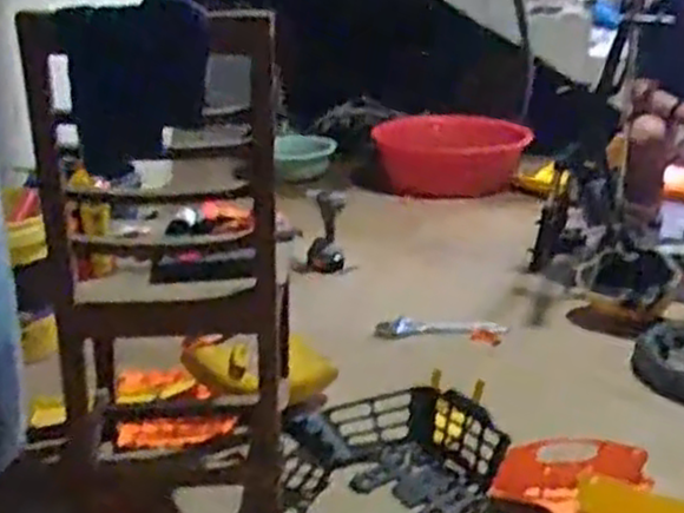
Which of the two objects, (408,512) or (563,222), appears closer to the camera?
(408,512)

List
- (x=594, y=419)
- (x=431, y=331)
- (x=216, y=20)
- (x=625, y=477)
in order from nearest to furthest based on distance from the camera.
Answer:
(x=216, y=20) < (x=625, y=477) < (x=594, y=419) < (x=431, y=331)

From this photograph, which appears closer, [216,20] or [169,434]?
[216,20]

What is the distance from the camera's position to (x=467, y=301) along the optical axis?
2.493 m

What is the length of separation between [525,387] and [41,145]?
3.671 ft

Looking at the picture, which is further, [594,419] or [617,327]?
[617,327]

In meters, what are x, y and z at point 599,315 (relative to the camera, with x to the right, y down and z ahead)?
(0.660, 0.151, 2.220)

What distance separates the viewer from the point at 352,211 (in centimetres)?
256.7

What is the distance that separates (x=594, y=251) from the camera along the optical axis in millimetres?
2404

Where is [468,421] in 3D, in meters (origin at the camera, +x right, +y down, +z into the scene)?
(0.240, 0.312, 1.646)

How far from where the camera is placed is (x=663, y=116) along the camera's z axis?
2649 millimetres

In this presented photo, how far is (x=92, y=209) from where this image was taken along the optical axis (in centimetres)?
132.7

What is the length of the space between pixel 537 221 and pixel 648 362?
66.0 centimetres

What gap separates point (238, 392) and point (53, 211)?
2.096 ft

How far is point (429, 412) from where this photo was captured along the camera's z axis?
171.6cm

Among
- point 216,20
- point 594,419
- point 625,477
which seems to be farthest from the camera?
point 594,419

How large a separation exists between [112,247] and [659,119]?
188.1cm

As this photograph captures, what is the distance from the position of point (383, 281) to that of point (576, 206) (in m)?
0.586

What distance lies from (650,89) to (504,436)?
148.2 cm

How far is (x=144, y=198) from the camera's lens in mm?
1401

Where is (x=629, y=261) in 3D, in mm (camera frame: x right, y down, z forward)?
(771, 13, 2327)

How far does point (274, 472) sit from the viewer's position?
1590 millimetres

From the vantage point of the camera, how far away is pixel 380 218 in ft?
8.374
